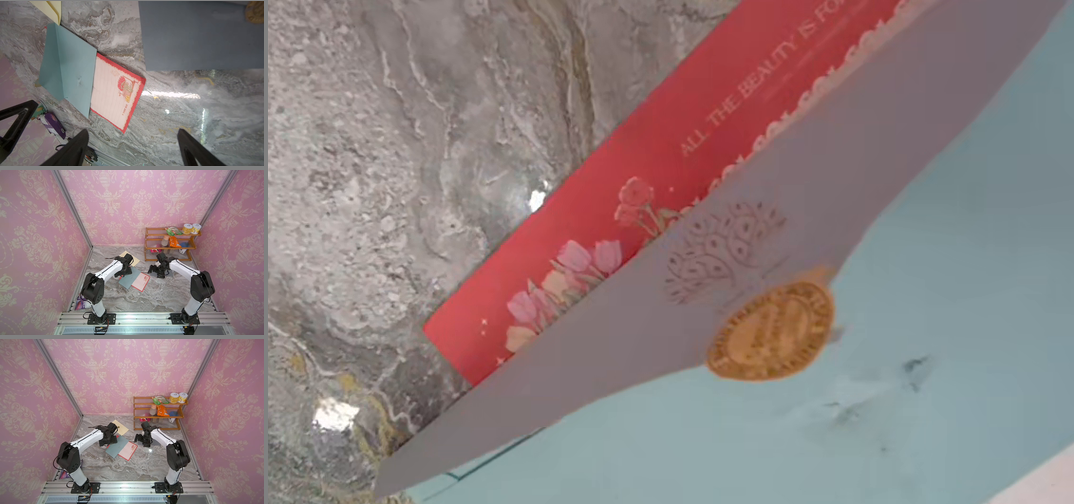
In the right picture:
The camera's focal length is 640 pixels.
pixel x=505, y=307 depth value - 7 inches
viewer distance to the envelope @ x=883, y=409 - 7 inches
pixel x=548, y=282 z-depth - 7 inches
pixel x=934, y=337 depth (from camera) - 7 inches
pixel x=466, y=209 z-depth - 6 inches
